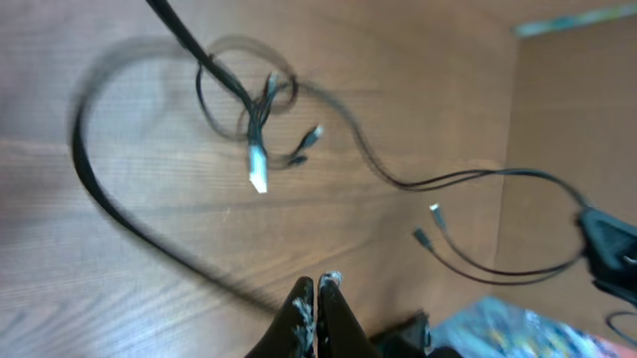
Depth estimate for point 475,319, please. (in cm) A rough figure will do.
110
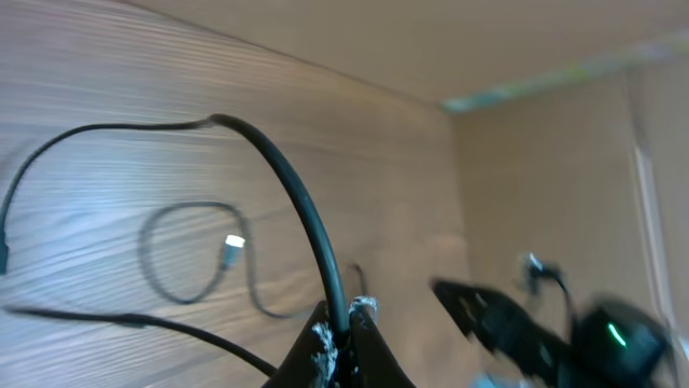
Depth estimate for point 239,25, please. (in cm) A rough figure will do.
51
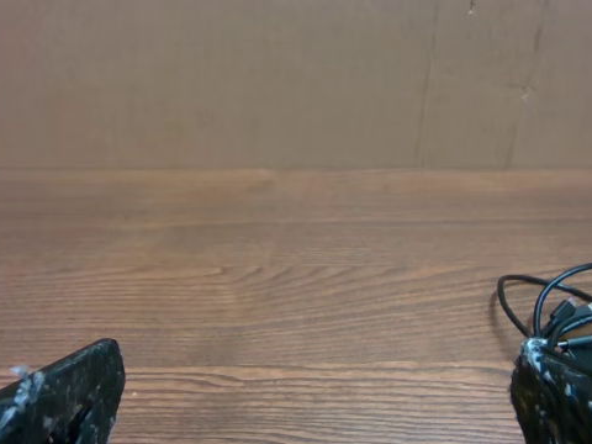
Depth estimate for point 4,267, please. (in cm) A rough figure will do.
43
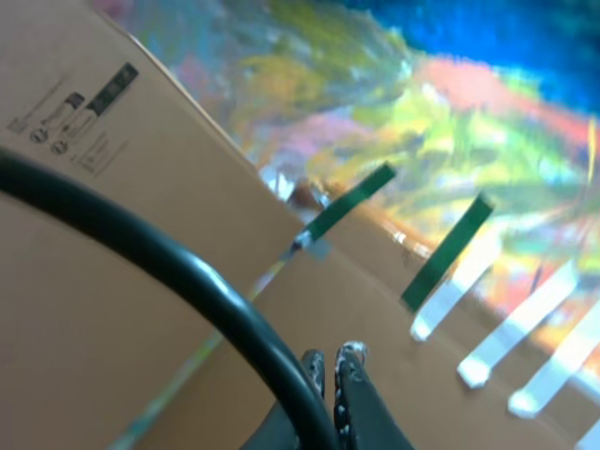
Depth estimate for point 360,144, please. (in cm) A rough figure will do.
117
